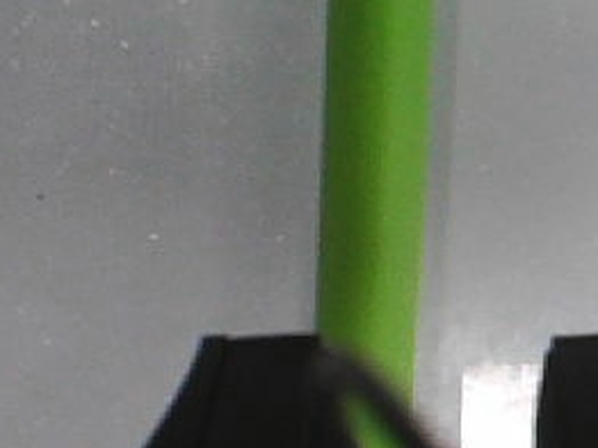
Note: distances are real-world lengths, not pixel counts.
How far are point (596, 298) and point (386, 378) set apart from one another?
1.40 inches

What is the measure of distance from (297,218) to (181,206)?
0.060 feet

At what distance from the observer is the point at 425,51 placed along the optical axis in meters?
0.17

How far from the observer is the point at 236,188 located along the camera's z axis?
17.7cm

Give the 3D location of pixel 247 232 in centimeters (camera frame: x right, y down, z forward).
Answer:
(-0.8, 0.1, 17.8)

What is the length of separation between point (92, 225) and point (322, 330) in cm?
3.9

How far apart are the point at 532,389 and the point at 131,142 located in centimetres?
7.4

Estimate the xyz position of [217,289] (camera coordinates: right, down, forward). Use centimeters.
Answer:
(-1.3, 1.0, 18.0)

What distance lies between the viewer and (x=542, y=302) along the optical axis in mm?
177

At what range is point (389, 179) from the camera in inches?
6.54

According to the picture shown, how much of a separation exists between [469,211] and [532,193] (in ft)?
0.03

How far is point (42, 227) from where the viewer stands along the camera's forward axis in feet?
0.59

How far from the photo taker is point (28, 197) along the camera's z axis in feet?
0.59

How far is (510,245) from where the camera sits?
0.577ft

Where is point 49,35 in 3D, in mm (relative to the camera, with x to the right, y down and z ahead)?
(-38, -29, 175)

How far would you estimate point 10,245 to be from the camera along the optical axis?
0.18m

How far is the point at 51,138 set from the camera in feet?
0.58
